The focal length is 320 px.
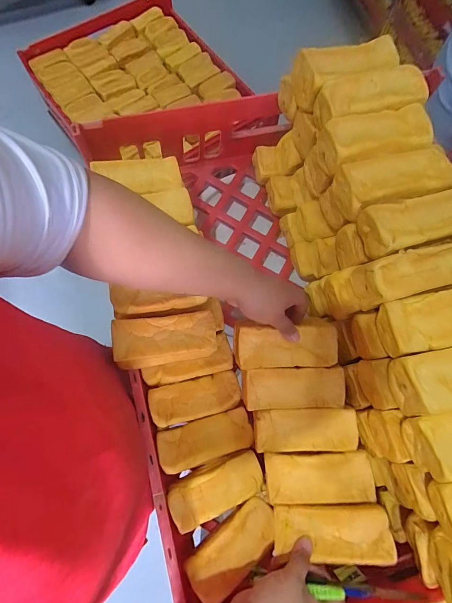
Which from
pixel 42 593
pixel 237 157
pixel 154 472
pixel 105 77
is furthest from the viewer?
pixel 105 77

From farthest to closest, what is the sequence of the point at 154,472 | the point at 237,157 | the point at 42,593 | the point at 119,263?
1. the point at 237,157
2. the point at 154,472
3. the point at 119,263
4. the point at 42,593

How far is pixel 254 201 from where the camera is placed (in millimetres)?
634

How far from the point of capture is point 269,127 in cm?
60.7

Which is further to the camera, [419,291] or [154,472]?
[154,472]

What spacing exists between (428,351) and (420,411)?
65mm

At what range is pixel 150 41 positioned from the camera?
1248 mm

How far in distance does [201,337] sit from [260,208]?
12.02 inches

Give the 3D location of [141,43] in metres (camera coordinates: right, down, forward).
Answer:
(-0.331, -1.010, 1.254)

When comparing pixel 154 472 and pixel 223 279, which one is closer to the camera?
pixel 223 279

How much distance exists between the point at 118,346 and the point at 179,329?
0.275 feet

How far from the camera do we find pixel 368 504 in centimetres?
40.1

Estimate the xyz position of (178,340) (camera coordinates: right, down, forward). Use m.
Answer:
(-0.067, 0.055, 0.446)

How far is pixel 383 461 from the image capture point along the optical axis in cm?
46.1

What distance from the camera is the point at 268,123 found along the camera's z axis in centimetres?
59.7

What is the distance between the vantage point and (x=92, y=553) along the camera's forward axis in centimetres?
22.2

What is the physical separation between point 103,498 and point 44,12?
8.432 feet

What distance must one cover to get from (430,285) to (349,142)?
0.199 meters

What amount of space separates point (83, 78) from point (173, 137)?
2.880ft

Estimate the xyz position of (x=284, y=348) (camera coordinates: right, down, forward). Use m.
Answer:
(0.081, 0.065, 0.443)

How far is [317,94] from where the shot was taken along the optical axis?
1.426ft

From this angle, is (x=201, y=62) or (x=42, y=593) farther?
(x=201, y=62)

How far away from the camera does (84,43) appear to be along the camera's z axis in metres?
1.189
